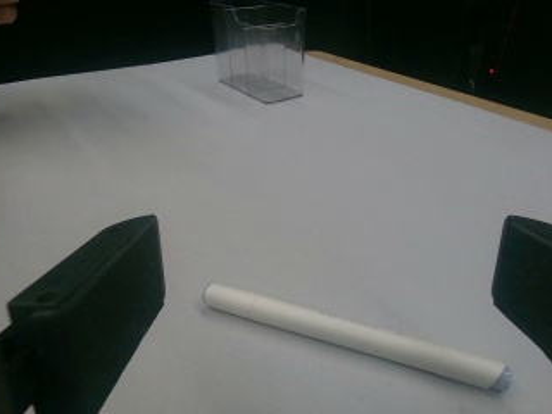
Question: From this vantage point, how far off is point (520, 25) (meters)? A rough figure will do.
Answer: 1.68 m

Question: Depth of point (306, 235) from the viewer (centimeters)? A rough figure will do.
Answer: 25 cm

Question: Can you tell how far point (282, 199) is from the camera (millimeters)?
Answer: 285 mm

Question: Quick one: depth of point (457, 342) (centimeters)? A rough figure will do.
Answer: 18 cm

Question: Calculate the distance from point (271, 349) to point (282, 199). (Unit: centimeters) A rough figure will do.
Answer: 13 cm

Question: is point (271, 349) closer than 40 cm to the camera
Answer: yes

